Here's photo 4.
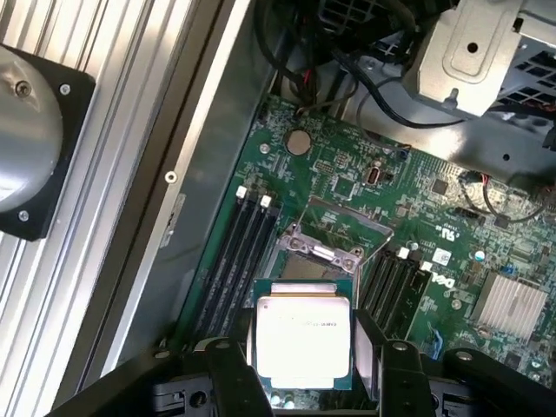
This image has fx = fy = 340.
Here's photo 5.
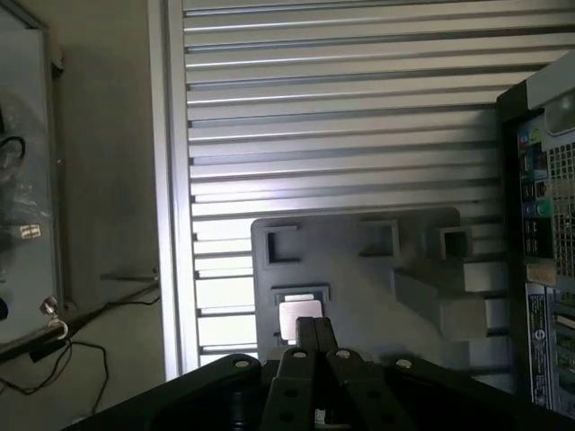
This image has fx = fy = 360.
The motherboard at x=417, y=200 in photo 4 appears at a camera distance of 28.3 centimetres.
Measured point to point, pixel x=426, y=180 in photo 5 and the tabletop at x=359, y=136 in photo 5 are 8.3 centimetres apart.
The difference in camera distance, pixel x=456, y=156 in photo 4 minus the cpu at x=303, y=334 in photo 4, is 15.8 centimetres.
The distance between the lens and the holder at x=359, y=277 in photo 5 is 35.6 centimetres.
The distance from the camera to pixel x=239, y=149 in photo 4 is 28.2 centimetres.
